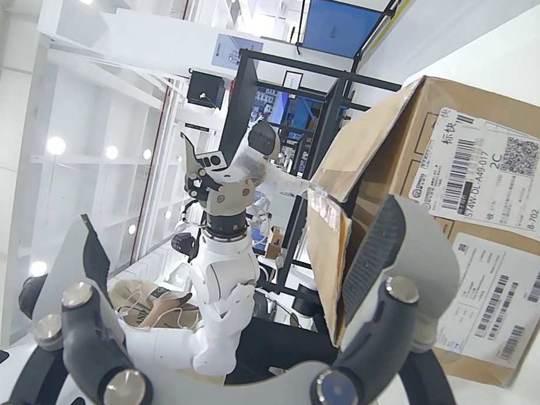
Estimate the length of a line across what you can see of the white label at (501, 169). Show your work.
Real size ≈ 7.8 cm
Opposite edges: (482, 225), (515, 131)
Size in pixels = √((515 - 482)² + (225 - 131)²) = 100 px
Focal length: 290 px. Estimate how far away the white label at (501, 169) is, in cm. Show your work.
Distance from the camera = focal length · real size / size in pixels = 290 · 7.8 / 100 = 22.6 cm
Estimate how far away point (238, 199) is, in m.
0.37
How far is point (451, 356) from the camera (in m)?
0.23
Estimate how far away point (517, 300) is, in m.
0.22
